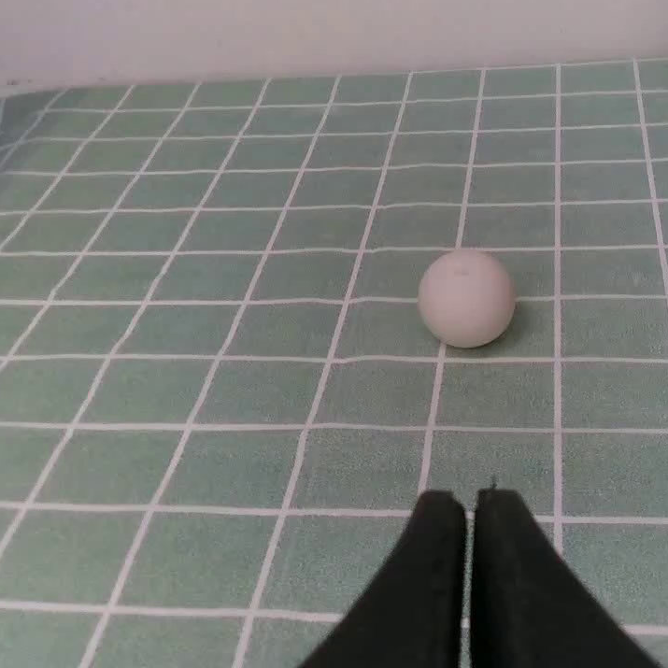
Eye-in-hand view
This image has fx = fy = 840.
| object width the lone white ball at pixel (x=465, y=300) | 4.7 centimetres |
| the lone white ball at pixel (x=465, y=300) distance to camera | 40.3 centimetres |
